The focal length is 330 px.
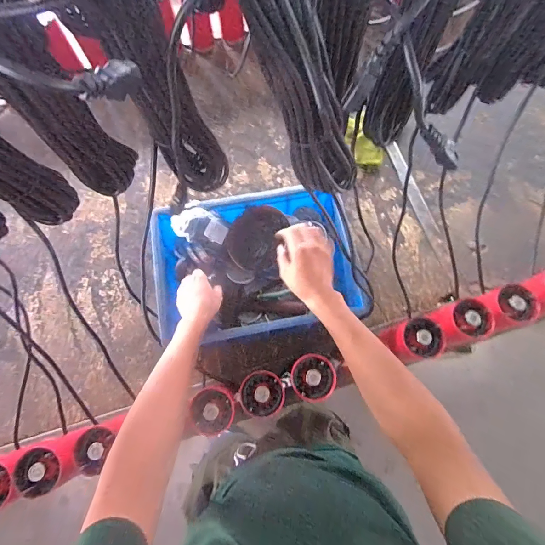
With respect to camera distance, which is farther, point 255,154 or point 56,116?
point 255,154

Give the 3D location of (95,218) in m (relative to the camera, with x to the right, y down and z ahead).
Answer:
(-0.462, -0.142, 0.854)

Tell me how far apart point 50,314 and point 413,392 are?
0.806m

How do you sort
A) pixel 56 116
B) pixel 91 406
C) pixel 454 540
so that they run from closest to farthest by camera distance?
pixel 454 540 < pixel 56 116 < pixel 91 406

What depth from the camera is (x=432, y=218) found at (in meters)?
0.855

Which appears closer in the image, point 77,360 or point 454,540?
point 454,540

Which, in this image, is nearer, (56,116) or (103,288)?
(56,116)

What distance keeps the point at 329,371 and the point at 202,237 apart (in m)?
0.370

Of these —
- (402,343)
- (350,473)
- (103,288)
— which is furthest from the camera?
(103,288)

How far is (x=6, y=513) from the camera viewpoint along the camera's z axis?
48.17 inches

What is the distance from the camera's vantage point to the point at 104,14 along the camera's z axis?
243 millimetres

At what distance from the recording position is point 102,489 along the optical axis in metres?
0.363

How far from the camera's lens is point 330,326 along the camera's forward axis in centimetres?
50.5

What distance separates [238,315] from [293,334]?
0.133 meters

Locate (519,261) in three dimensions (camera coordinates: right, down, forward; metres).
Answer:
(0.610, -0.028, 0.809)

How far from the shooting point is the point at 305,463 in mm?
504

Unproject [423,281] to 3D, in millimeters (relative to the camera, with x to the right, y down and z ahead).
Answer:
(369, 21, 800)

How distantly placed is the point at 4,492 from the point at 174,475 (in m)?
0.869

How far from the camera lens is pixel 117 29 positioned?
25.8 cm

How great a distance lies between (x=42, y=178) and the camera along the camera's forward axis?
0.404m

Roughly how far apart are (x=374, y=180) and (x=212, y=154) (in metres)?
0.565

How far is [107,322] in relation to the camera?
771 mm

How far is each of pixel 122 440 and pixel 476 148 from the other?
1.064 meters
